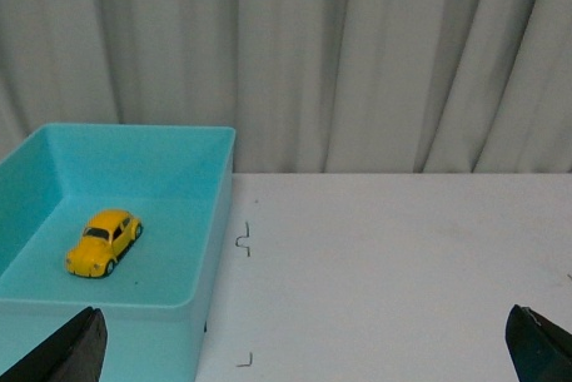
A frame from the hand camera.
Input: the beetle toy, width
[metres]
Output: 0.044 metres
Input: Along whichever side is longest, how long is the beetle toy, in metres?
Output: 0.080 metres
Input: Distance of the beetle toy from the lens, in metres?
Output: 0.496 metres
